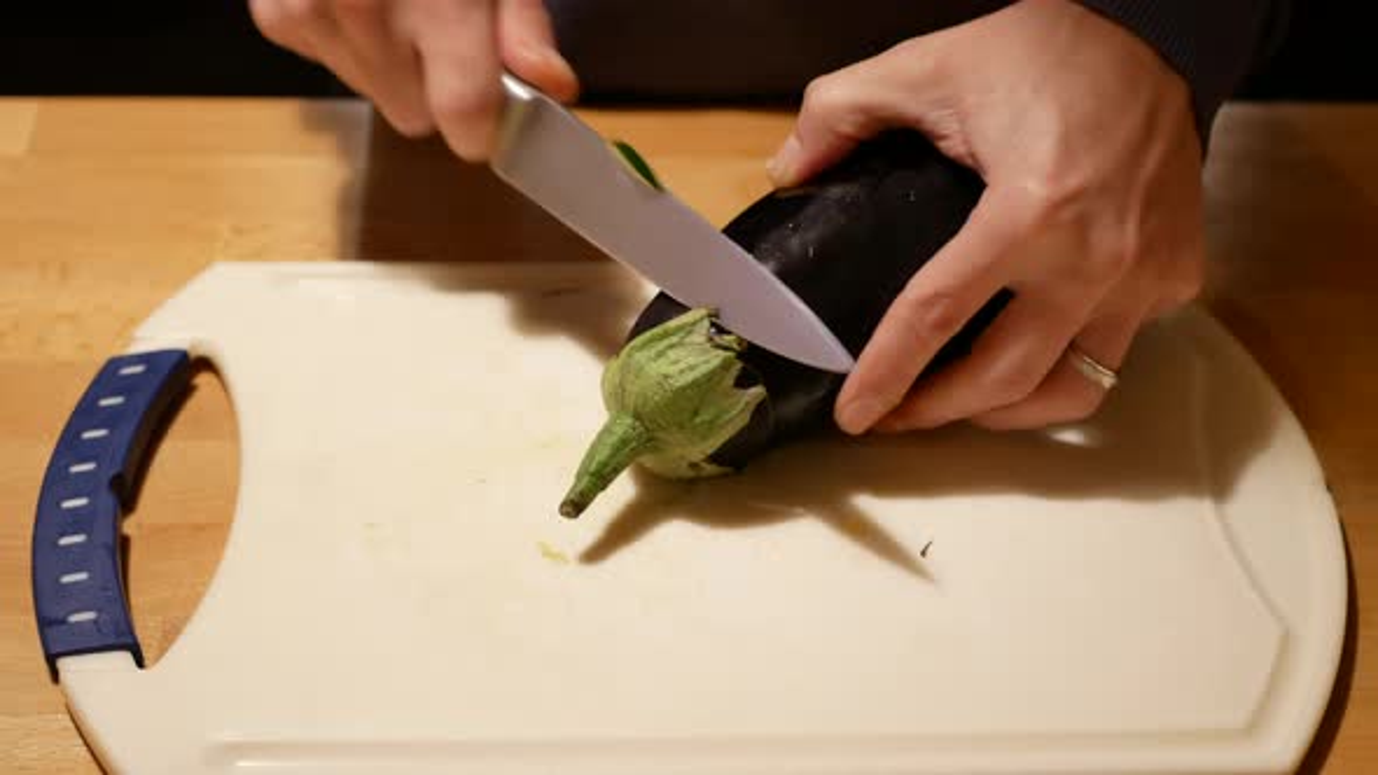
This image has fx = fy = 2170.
**Question:** What depth would a depth sensor at the camera report for the blue handle on cutting board at (96, 505)?
**Answer:** 81.2 centimeters from the camera.

**Question:** Estimate the true distance between the blue handle on cutting board at (96, 505) and the eggplant at (827, 267).
**Answer:** That's roughly 28.8 centimeters.

**Question:** How much more distant than the eggplant at (827, 267) is point (181, 173)?
**Answer:** By about 17.5 centimeters.

**Question:** How far is point (1010, 99) away from the chef's knife at (652, 229)?
**Answer:** Just about 14.2 centimeters.

**Question:** How far is the chef's knife at (652, 229) from where the picture was taken?
**Answer:** Around 82.0 centimeters.

**Question:** What is the distance between point (181, 173) and point (1122, 419), measured point to point?
**Answer:** About 43.3 centimeters apart.

